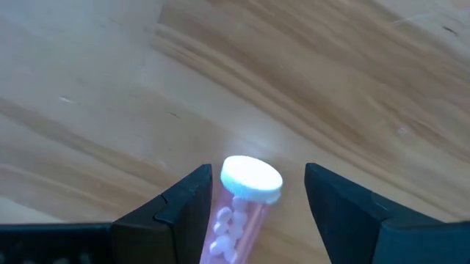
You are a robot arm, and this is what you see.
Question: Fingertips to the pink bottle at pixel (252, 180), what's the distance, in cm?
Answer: 0.7 centimeters

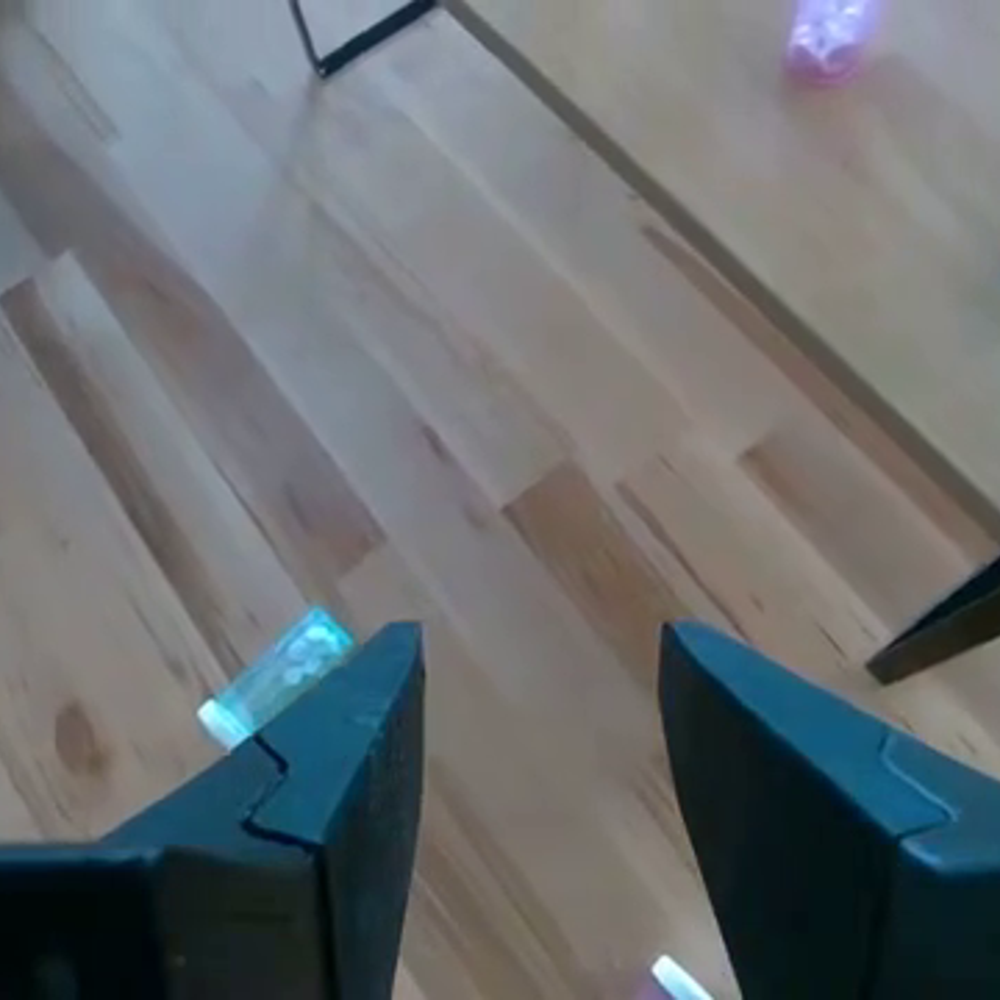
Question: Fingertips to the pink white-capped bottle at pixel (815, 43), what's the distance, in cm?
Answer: 22.1 centimeters

